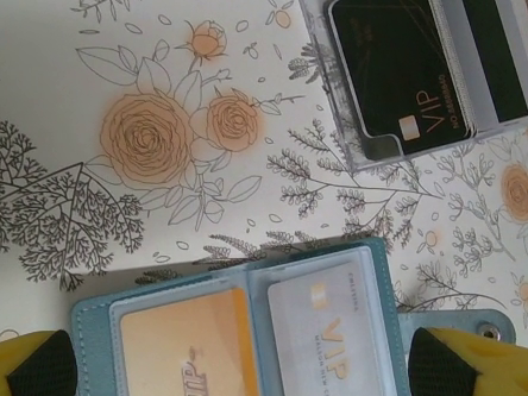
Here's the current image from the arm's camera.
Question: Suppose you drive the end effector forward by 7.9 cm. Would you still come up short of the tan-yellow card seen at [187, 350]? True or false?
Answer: false

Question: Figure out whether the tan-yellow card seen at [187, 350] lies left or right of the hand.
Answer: left

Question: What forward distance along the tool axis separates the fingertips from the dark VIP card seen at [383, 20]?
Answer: 16.8 cm

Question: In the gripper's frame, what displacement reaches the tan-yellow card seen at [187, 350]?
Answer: 1.9 cm to the left, 6.3 cm down, 6.1 cm forward

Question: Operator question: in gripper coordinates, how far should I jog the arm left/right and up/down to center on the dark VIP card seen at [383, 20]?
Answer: 7.1 cm to the right, 4.4 cm up

